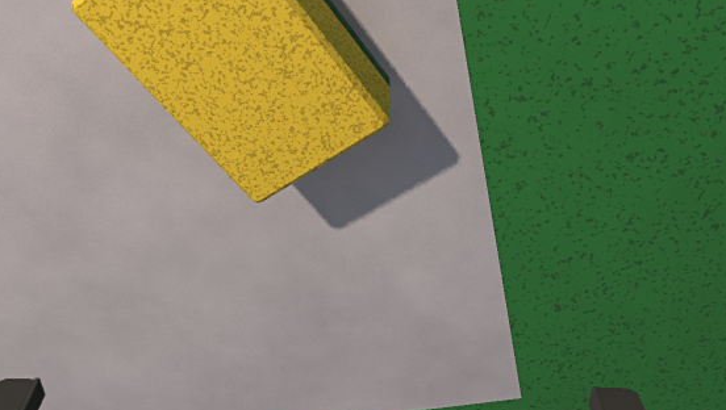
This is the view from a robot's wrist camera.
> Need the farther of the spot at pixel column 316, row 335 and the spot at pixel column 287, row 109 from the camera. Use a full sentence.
Of the spot at pixel column 316, row 335 and the spot at pixel column 287, row 109, the one with the larger depth is the spot at pixel column 316, row 335.
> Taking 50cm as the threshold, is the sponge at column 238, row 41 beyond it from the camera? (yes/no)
no
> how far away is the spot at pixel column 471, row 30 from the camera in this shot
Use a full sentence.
Measured from the camera, the spot at pixel column 471, row 30 is 26.3cm away.
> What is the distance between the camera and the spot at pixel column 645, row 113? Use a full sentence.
From the viewpoint of this photo, the spot at pixel column 645, row 113 is 27.9cm away.
